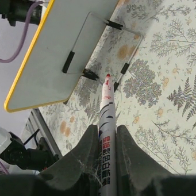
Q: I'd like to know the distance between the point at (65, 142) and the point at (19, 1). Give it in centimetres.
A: 39.1
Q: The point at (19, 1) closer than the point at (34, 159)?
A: Yes
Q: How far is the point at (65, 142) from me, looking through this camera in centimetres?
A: 72.0
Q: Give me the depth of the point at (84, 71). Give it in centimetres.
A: 69.7
